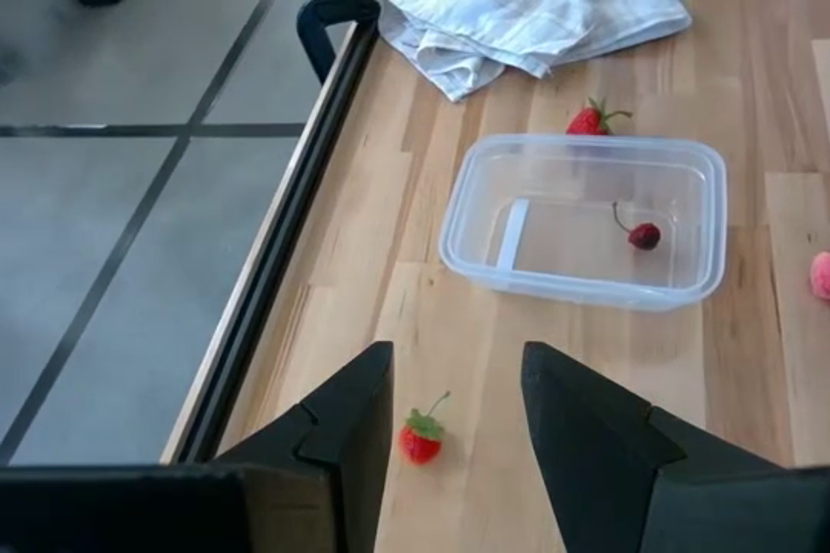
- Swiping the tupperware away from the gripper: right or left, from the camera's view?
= right
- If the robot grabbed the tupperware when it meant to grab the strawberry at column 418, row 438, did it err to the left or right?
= right
